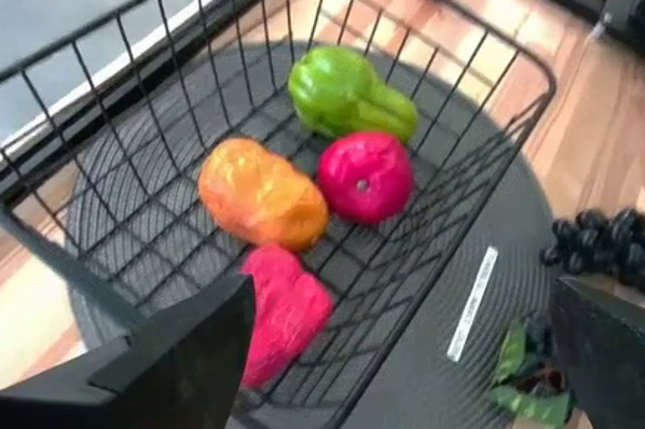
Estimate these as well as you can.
### Need to know: does aligning with the green pepper require a leftward move of the jaws? Yes or no?
yes

### Determine whether the gripper is lined up with the red apple to a tolerance of 50 mm. Yes or no?
yes

### Estimate the camera's range to the red apple. Measure in millimeters. No need to be exact. Reply in plain English.
Estimated at 324 mm.

